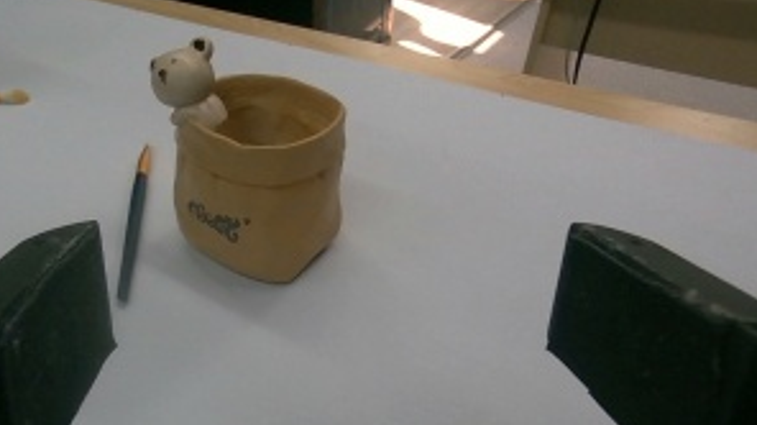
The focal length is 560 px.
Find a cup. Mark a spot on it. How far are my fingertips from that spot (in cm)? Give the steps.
Where the fingertips would meet: pixel (344, 303), depth ~ 11.2 cm
Cup: pixel (264, 195), depth ~ 24.0 cm
Ahead = object depth - fingertip depth = 24.0 - 11.2 = 12.8 cm
Right of the fingertips ~ -2.4 cm
Down from the fingertips ~ -3.9 cm
Straight-line distance = sqrt(ahead**2 + right**2 + down**2) = sqrt(12.8**2 + (-2.4)**2 + (-3.9)**2) = 13.6 cm
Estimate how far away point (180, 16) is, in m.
0.64
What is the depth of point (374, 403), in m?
0.22
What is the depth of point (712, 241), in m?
0.29
